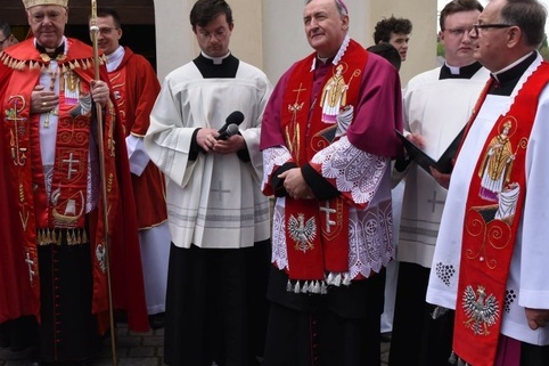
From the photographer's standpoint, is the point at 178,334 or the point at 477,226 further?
the point at 178,334

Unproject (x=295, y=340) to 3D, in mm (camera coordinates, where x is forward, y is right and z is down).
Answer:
(3819, 115, 870)

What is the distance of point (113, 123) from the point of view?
4.45 metres

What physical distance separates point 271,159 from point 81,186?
130cm

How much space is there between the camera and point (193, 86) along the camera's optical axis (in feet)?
13.8

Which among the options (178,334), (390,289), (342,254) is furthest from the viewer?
(390,289)

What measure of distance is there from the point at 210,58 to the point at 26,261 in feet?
5.60

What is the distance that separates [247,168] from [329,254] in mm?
951

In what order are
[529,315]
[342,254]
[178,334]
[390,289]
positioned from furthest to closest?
[390,289] → [178,334] → [342,254] → [529,315]

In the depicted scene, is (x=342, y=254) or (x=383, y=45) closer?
(x=342, y=254)

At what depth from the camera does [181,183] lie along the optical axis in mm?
4166

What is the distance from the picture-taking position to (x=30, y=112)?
161 inches

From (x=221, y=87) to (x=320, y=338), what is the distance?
160cm

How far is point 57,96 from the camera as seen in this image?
4155mm

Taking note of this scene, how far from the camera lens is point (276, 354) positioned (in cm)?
388

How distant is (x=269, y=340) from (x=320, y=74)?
1.51 metres

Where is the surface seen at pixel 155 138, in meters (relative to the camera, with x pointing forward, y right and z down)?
(4.31, -0.75, -0.28)

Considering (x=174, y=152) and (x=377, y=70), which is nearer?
(x=377, y=70)

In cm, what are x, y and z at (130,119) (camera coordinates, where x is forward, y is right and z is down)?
(523, -111, -49)

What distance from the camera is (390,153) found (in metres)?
3.53

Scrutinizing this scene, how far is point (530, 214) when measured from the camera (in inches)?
104

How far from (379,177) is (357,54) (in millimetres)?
662

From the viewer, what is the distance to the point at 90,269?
4.35 metres
